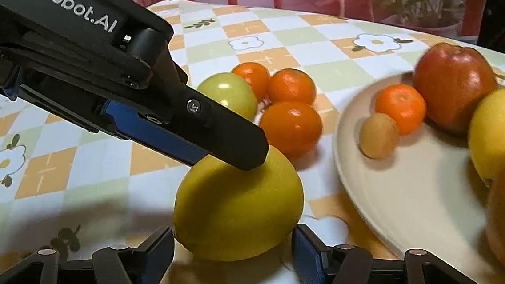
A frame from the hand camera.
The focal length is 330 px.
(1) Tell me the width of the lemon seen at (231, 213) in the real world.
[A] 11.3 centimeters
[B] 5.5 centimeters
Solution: B
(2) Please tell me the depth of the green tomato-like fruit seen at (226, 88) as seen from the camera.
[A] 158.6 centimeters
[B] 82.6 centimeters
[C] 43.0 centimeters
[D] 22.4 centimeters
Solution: D
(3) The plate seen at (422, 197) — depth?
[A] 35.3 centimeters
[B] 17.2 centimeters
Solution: B
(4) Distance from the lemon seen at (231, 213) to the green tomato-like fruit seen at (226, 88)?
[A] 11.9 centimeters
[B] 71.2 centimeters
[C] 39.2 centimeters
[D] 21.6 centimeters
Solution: A
